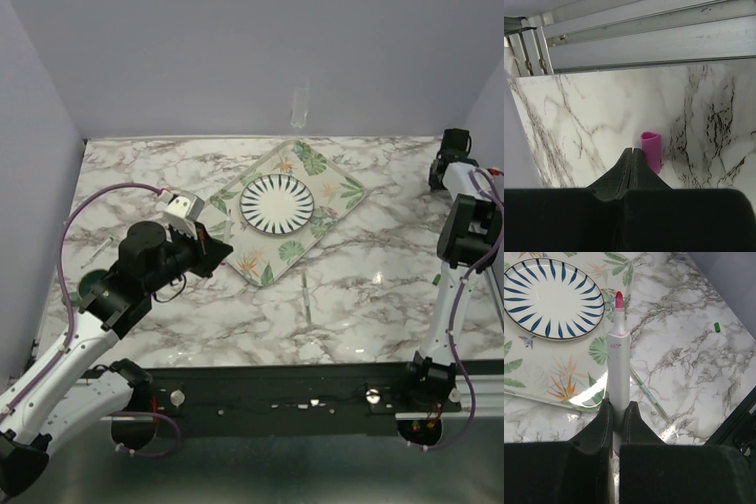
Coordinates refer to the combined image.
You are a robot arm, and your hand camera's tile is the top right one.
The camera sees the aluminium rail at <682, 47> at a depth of 0.126 metres.
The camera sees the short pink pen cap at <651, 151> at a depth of 0.141 metres.
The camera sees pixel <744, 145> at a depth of 0.108 metres.
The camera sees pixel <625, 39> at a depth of 0.150 metres.
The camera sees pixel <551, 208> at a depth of 0.033 metres.
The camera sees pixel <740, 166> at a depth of 0.113 metres.
